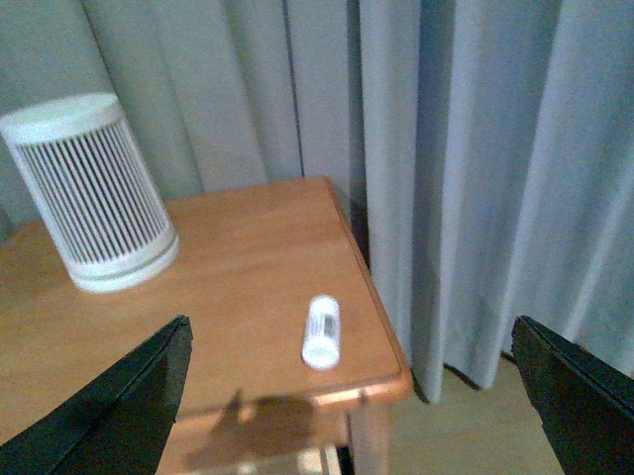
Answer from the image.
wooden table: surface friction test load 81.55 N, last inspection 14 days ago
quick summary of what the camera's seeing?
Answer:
A wooden table with a ribbed white cylinder and a small white cylindrical item on it, in front of long grey-blue curtains, with two dark gripper fingers at the lower edges.
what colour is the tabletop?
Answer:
brown
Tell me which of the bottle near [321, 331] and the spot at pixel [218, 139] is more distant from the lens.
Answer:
The spot at pixel [218, 139]
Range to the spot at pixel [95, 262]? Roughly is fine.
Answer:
Approx. 43 centimeters
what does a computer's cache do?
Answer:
It keeps frequently used data close at hand so it can be accessed faster.
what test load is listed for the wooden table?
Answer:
The listed test load is 81.55 N.
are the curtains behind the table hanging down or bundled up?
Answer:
hanging down
